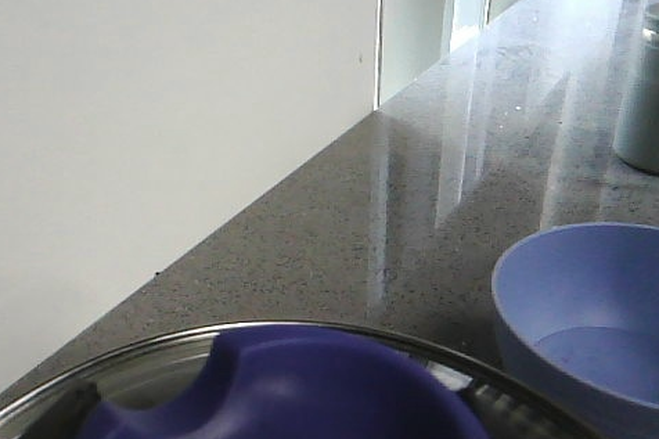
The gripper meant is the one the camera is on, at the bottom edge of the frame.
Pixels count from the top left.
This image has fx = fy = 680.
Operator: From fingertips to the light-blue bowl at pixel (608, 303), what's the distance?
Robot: 13.7 inches
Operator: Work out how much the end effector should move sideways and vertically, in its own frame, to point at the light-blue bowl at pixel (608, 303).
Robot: right 7.9 inches; down 4.1 inches
